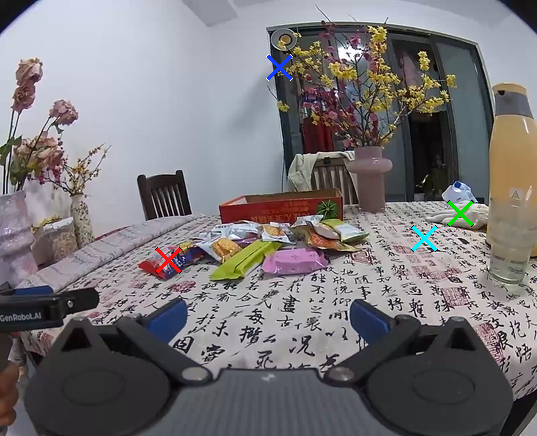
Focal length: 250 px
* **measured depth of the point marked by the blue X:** 186 cm
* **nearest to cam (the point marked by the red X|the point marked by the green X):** the point marked by the red X
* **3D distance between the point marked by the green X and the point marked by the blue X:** 210 cm
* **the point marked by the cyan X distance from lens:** 42 cm
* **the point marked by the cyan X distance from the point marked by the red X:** 47 cm
